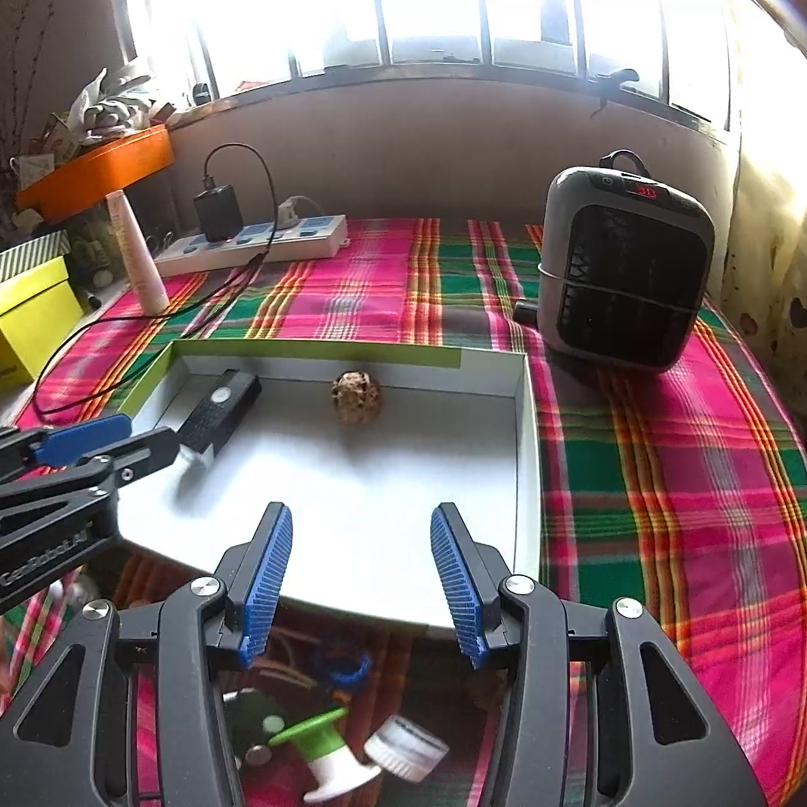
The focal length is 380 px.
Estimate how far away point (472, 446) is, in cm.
20.2
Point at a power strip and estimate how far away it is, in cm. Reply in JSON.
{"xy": [262, 241], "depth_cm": 39.3}
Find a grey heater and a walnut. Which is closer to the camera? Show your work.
Grey heater: pixel (624, 266), depth: about 17.1 cm
Walnut: pixel (357, 396), depth: about 20.4 cm
Depths: 17.1 < 20.4
Answer: grey heater
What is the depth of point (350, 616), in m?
0.12
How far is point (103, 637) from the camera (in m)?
0.06
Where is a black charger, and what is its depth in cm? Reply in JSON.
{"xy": [217, 212], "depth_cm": 39.1}
